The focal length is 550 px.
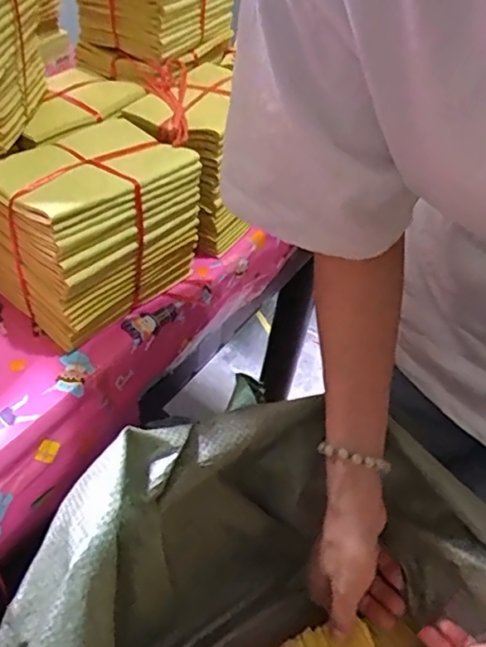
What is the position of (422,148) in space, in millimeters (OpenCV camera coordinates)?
(97, -96, 308)

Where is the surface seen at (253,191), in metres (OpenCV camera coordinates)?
(0.007, -0.096, 0.397)

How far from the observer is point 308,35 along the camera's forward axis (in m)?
0.288

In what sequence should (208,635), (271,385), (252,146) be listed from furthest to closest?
(271,385)
(208,635)
(252,146)

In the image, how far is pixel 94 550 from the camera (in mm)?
342

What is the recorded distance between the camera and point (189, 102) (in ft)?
1.808

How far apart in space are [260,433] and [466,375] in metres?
0.243

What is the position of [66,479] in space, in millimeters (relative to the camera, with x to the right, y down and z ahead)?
(-157, 138, 476)

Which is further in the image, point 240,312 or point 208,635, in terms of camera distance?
point 240,312

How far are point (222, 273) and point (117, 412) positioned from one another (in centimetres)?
18.5

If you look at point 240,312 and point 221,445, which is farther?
point 240,312

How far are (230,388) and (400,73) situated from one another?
124.9cm

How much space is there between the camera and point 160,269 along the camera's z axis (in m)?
0.515

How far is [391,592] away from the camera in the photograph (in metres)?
0.494

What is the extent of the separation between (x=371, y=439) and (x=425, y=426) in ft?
1.106

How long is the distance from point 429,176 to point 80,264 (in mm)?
255

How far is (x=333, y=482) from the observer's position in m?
0.453

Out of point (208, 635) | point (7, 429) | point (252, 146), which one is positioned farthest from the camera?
point (208, 635)

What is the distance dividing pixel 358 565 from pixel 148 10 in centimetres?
55.9

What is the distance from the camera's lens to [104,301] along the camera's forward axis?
0.468 m

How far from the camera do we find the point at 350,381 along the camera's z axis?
1.480 ft

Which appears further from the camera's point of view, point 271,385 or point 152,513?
point 271,385

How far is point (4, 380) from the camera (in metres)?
0.448
